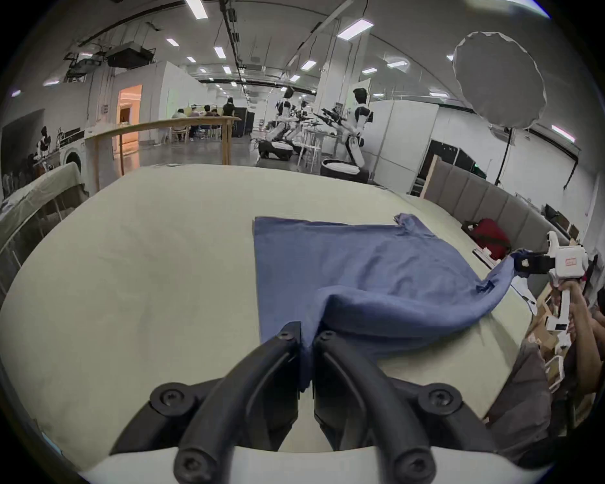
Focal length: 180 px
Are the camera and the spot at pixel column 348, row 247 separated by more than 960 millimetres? no
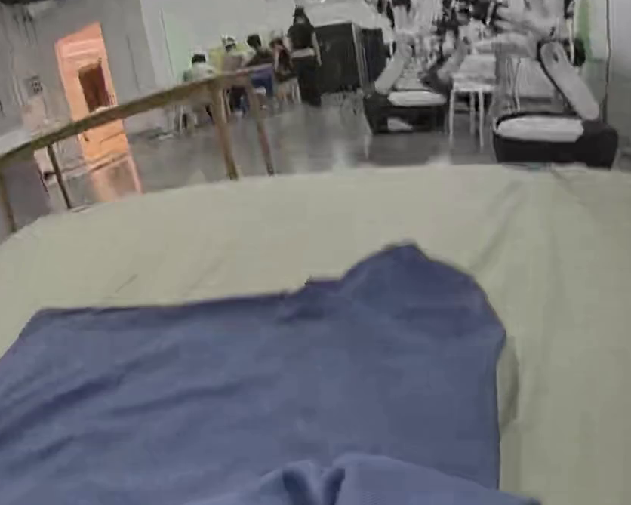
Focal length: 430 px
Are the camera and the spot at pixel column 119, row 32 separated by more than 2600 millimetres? yes
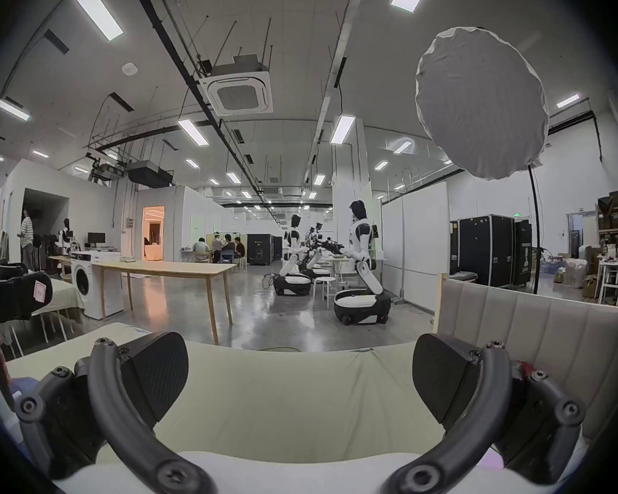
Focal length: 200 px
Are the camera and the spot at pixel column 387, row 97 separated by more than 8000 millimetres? no
